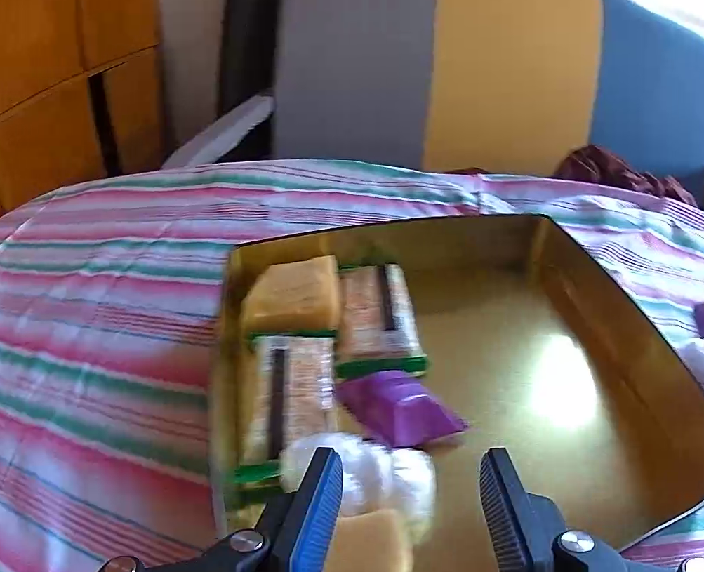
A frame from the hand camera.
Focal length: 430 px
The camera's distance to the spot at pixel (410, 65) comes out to eighty-eight centimetres.
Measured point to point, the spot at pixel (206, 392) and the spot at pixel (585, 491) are twenty-five centimetres apart.
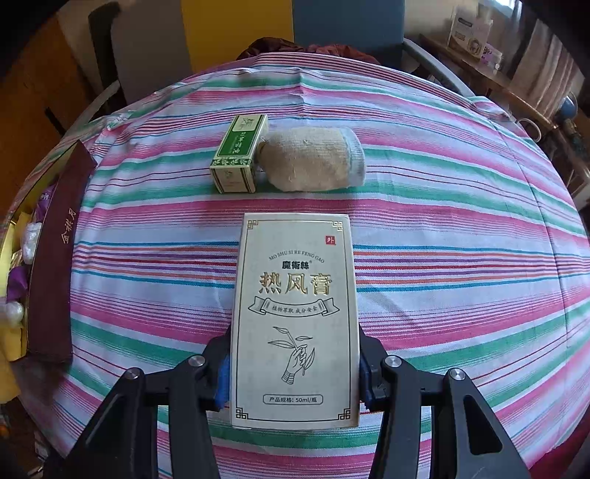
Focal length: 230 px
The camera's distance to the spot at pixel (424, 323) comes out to thirteen centimetres.
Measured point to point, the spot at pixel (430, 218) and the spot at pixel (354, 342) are thirteen centimetres apart.
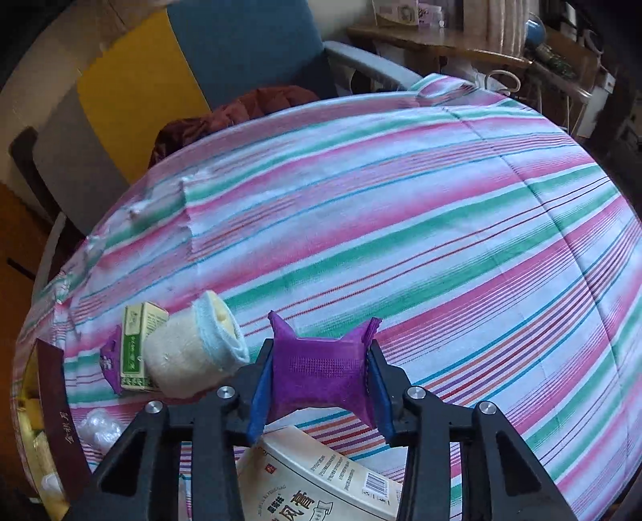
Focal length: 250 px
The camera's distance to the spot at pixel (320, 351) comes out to ten centimetres.
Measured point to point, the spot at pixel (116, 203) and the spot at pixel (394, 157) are forty-two centimetres apart.
